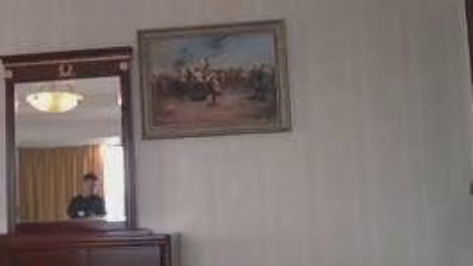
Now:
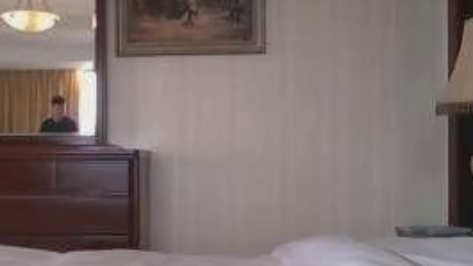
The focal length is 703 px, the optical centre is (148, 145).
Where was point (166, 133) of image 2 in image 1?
[196, 215]
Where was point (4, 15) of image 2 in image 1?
[29, 97]
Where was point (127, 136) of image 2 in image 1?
[157, 220]
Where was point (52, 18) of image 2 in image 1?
[76, 99]
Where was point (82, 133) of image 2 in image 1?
[112, 217]
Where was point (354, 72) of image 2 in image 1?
[381, 146]
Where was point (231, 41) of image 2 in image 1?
[256, 121]
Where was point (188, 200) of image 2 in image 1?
out of view
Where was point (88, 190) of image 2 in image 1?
out of view
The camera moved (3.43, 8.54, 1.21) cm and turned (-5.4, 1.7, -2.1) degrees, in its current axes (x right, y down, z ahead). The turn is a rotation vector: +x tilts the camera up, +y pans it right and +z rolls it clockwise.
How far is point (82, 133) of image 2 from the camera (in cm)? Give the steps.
Same point in image 1: (112, 217)
Lens distortion: small
Without the rotation = (112, 217) rotated by (5.4, -1.7, 2.1) degrees = (90, 149)
Disparity in y = 149 − 133 = 16 px
Pixels from centre = 149 − 145 = 4 px
Depth = (focal length × move down − pixels from centre × move ahead) ÷ disparity = (703 × 8.54 − 4 × 1.21) ÷ 16 = (6003.62 − 4.84) ÷ 16 = 5998.78 ÷ 16 = 374.9 cm
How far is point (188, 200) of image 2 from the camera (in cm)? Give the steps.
Same point in image 1: out of view, so can't triangulate
Estimated depth ≈ 372.9 cm
